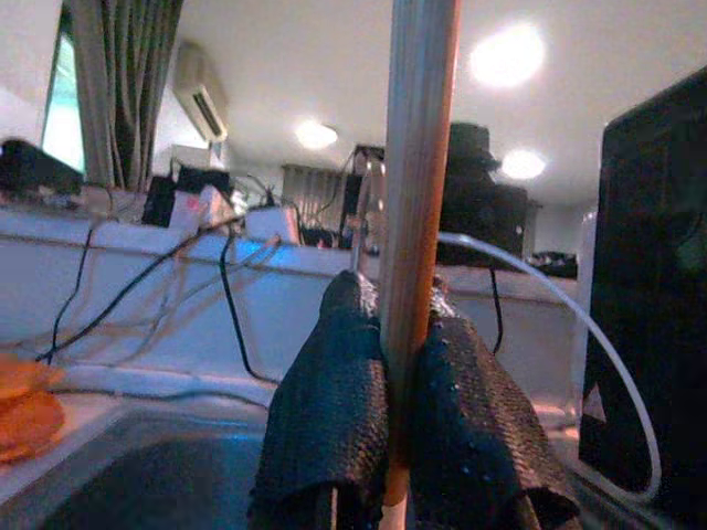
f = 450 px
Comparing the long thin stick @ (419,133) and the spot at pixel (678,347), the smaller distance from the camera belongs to the long thin stick @ (419,133).
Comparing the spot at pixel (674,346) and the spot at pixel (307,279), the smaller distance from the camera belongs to the spot at pixel (674,346).
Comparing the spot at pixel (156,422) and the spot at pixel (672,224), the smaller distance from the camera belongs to the spot at pixel (672,224).
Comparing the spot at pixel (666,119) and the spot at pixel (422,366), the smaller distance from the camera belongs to the spot at pixel (422,366).
